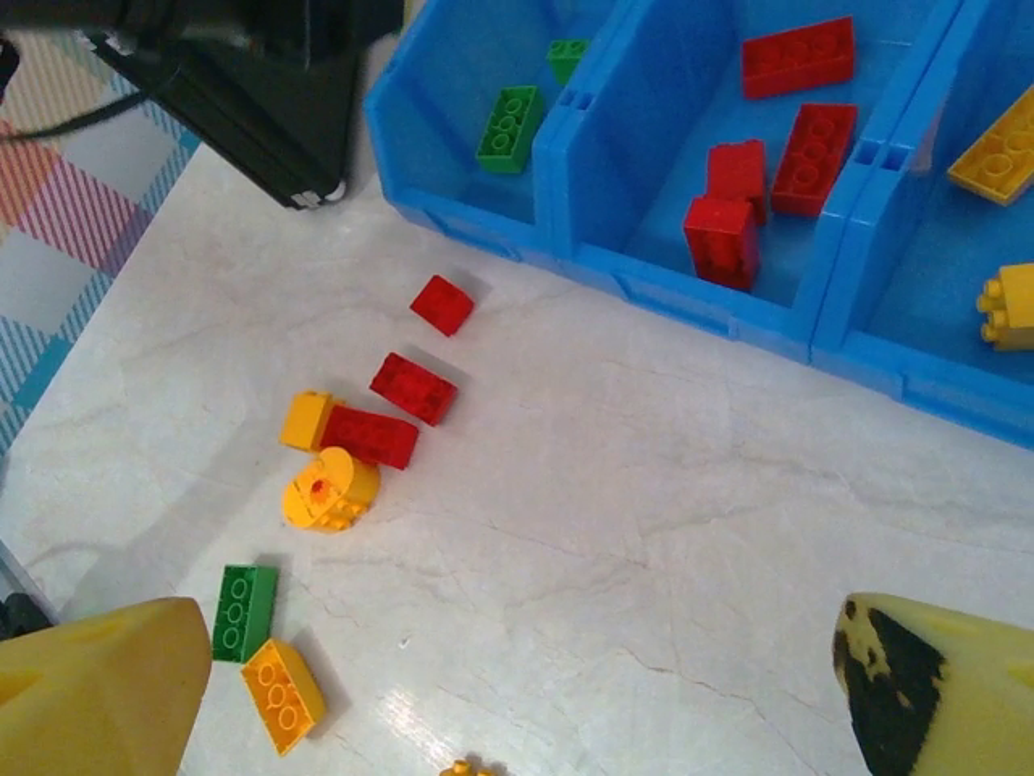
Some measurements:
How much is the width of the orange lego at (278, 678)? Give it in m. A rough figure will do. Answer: 0.04
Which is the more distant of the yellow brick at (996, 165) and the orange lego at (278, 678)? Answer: orange lego
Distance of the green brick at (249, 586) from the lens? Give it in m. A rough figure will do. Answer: 0.44
